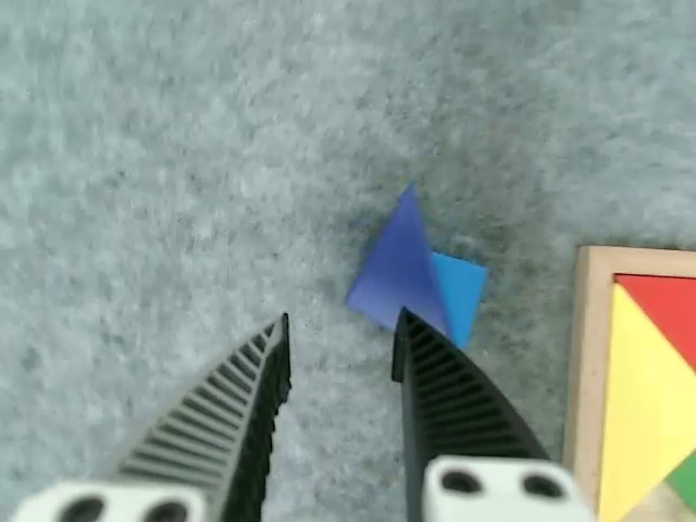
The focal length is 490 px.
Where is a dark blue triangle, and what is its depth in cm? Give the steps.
Pixel: (399, 268)
Endpoints: (357, 277), (431, 260)
Span in the image = √((431 - 357)² + (277 - 260)²) = 76 px
Real span ≈ 2.7 cm
Depth = focal length × real span / span in the image = 490 × 2.7 / 76 = 17.4 cm
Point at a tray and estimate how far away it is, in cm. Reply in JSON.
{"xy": [588, 360], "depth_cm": 18.4}
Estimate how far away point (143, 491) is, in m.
0.071
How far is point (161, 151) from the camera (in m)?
0.180
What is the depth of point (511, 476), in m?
0.074
